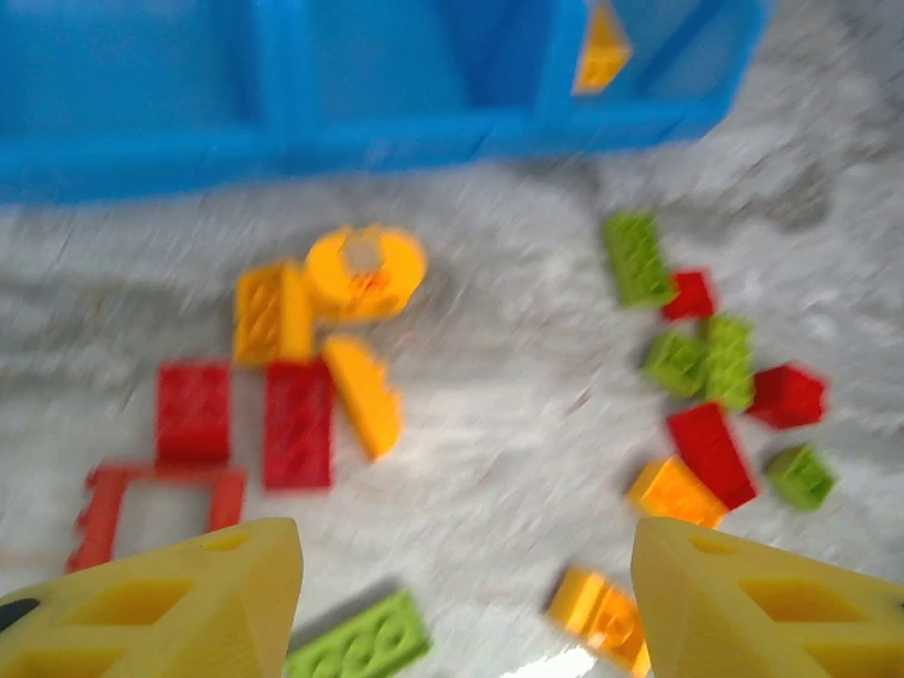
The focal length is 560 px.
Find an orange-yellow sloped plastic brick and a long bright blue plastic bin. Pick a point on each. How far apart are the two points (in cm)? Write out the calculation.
Orange-yellow sloped plastic brick: pixel (365, 396), depth ≈ 27.1 cm
Long bright blue plastic bin: pixel (141, 156), depth ≈ 25.0 cm
Difference across the image ≈ 14.8 cm
Depth difference = 27.1 − 25.0 = 2.1 cm
Total distance = √(difference across the image² + depth difference²) = √(14.8² + 2.1²) = 14.9 cm
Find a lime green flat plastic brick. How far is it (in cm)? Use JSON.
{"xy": [360, 643], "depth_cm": 25.9}
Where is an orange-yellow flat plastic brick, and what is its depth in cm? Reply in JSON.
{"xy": [273, 314], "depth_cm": 27.4}
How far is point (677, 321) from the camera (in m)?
0.387
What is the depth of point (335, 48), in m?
0.363
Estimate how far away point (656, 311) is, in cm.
38.6
